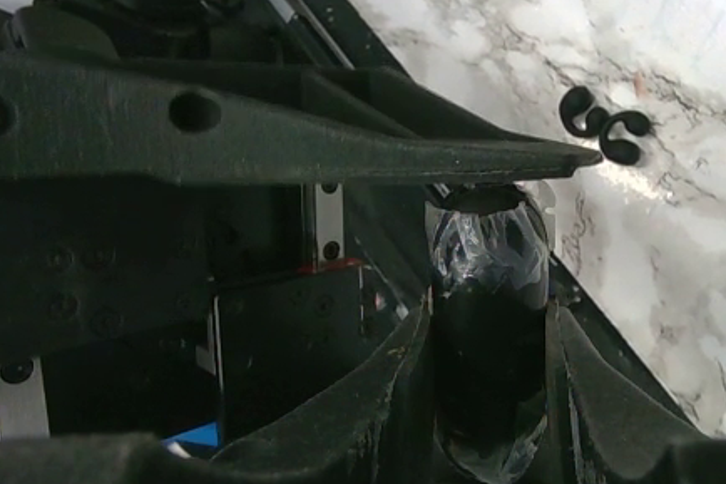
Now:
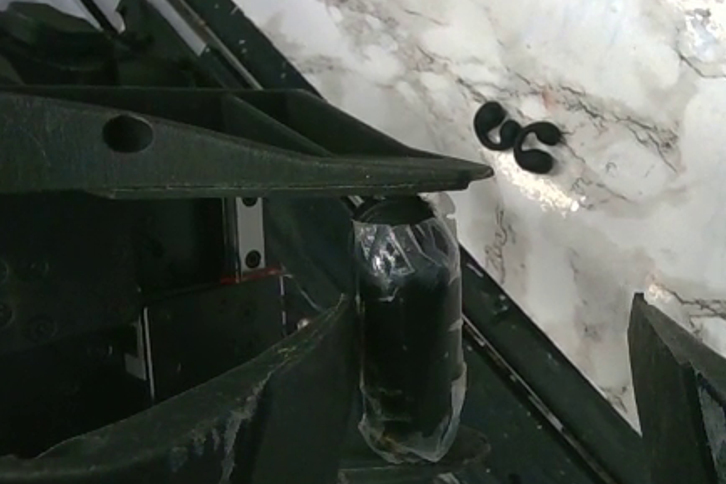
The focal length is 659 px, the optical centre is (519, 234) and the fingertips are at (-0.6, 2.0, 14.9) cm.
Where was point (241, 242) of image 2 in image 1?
[319, 230]
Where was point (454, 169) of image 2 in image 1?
[558, 154]
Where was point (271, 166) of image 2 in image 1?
[350, 149]
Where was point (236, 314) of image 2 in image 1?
[312, 307]
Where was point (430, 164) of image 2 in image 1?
[530, 149]
